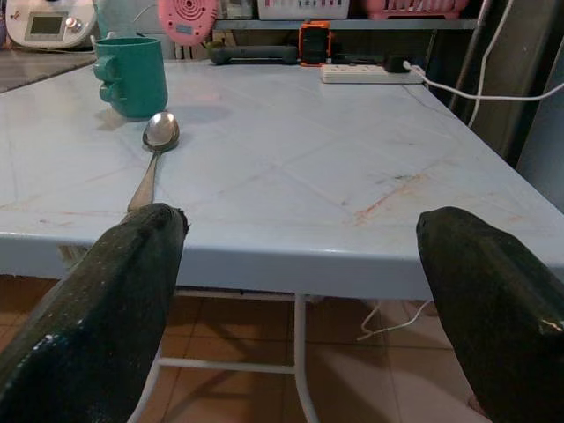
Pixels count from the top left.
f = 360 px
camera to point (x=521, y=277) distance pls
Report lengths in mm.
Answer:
I'd say 64 mm.
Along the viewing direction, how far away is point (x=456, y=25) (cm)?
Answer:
Close to 82.3 cm.
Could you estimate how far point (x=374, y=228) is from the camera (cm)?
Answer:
I'd say 26.7 cm.
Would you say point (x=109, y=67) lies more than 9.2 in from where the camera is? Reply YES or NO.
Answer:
YES
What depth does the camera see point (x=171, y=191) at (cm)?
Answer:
Its depth is about 31.3 cm.
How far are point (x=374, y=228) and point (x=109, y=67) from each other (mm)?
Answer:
I get 354 mm.
